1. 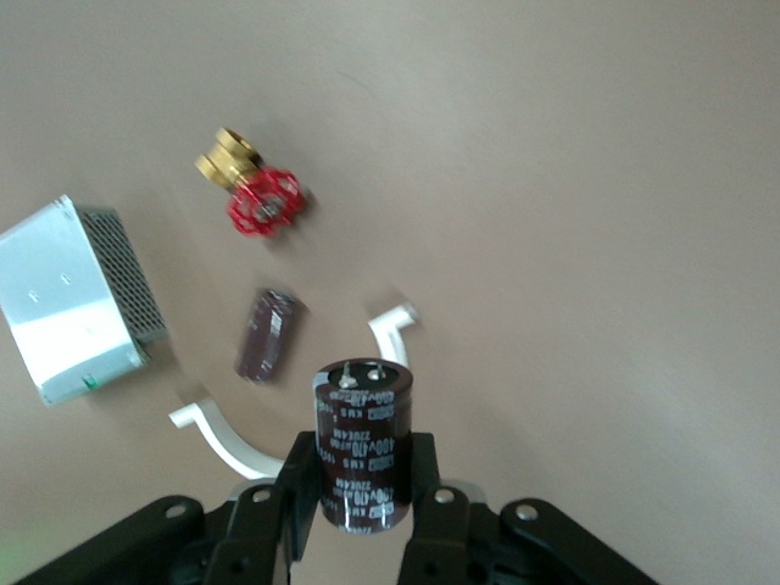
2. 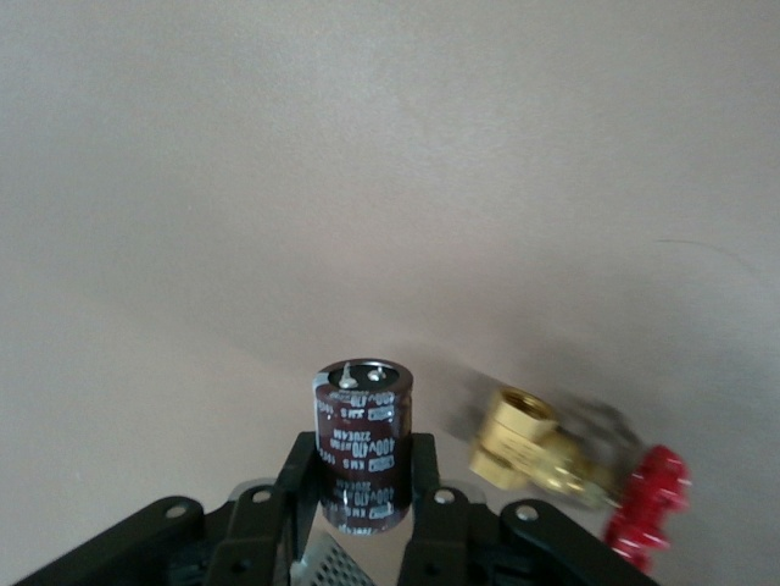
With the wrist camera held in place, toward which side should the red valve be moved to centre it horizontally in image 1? Right
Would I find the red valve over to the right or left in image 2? Right
